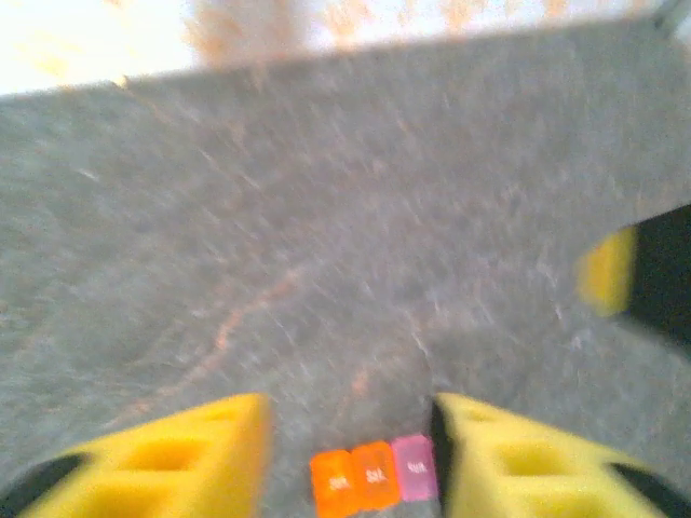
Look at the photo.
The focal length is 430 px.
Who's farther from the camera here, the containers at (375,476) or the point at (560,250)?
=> The point at (560,250)
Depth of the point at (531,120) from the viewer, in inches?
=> 18.8 in
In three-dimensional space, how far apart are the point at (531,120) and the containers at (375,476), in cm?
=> 40.7 cm
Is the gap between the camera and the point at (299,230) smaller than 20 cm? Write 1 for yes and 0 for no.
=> 0
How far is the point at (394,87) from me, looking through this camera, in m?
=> 0.465 m
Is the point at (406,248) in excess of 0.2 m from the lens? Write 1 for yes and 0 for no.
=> 1
